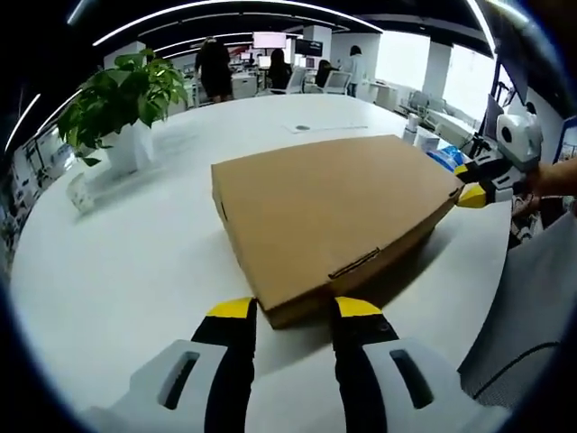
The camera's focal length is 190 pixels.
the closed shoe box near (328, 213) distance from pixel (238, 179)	82 mm.
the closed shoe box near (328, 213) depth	132 mm.
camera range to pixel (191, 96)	2293 mm.
